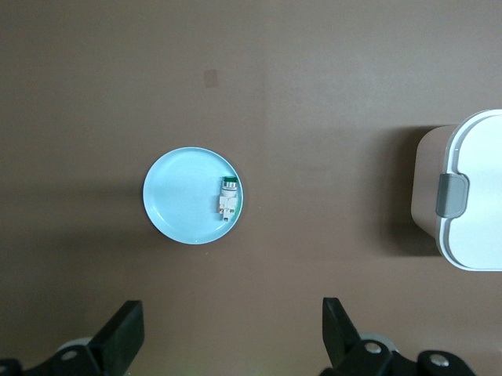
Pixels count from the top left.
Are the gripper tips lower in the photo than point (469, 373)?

no

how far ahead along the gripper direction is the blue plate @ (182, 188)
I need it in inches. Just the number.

16.4

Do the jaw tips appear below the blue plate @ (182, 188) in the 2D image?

yes

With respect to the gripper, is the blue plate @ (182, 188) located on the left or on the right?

left

